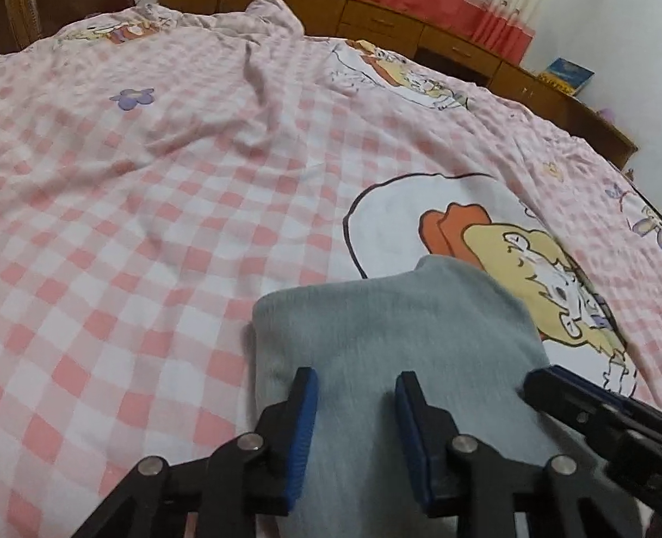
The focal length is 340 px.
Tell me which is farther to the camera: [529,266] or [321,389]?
[529,266]

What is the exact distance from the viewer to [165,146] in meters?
0.26

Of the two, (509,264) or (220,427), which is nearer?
(220,427)

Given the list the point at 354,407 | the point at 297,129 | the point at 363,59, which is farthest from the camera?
the point at 363,59

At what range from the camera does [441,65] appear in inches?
73.08

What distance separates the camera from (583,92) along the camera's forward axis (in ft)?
5.93

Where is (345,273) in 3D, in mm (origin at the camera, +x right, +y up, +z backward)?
(9, -3, -205)

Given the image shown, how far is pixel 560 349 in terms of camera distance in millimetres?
193

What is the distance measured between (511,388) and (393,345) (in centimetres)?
6.5

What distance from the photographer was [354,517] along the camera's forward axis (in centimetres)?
8.2

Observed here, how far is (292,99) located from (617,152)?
2346mm

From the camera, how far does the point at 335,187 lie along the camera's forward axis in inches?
11.09

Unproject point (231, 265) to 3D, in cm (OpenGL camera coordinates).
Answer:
(-6.0, 0.3, -19.6)

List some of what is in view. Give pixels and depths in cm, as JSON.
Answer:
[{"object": "pants", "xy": [394, 345], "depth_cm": 13.3}, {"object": "pink-and-white checked quilt", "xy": [95, 249], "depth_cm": 17.3}]

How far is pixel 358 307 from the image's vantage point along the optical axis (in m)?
0.14

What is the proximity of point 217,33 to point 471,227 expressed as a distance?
0.67m

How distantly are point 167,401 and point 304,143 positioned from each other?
0.26 metres

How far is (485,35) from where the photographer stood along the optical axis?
1.90 metres
